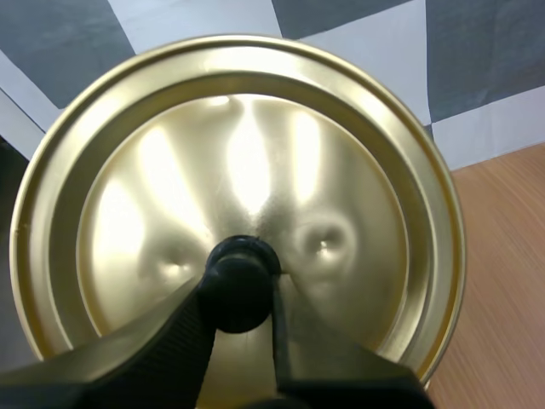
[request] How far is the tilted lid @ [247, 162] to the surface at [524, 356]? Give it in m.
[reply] 0.340 m
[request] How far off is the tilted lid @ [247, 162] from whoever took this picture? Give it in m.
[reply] 0.148 m
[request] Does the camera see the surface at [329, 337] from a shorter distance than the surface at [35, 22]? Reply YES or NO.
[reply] YES
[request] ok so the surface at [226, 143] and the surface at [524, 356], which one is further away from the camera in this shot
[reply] the surface at [524, 356]
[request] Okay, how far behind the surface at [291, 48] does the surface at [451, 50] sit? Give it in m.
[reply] 0.251 m
